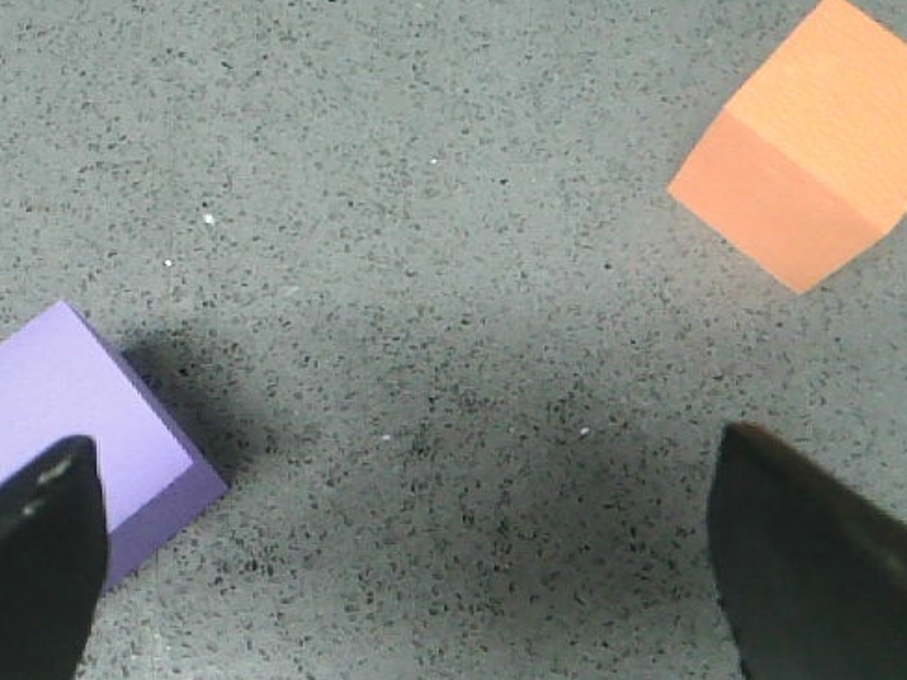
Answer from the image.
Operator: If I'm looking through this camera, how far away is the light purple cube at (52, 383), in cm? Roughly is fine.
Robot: Roughly 24 cm.
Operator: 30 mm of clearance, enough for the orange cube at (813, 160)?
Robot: No.
